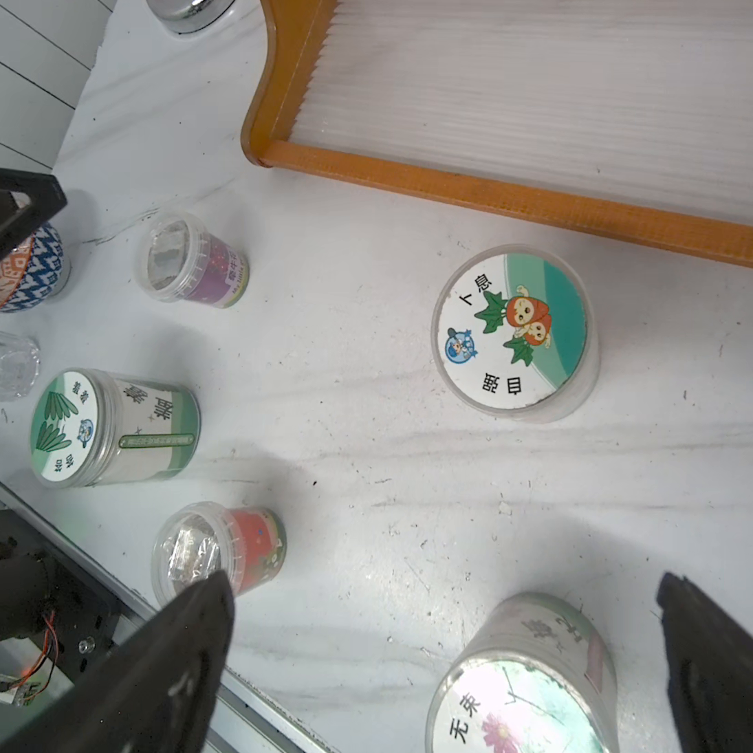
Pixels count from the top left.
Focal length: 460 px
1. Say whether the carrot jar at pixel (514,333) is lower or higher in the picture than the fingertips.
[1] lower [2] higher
2
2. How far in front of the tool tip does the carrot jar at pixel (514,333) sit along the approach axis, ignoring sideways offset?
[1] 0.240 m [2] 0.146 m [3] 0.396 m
2
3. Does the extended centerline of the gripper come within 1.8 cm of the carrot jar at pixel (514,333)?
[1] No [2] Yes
1
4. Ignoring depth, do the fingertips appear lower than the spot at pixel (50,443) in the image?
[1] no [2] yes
2
